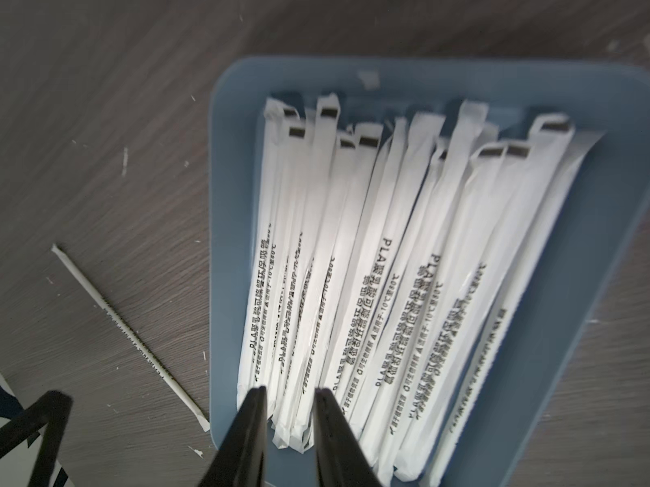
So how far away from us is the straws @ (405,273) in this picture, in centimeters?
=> 17.2 centimeters
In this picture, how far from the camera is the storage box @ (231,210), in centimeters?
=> 16.3 centimeters
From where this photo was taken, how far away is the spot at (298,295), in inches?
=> 7.5 inches
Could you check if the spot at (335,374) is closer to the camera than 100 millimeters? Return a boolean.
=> false
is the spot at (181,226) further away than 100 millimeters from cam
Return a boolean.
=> true
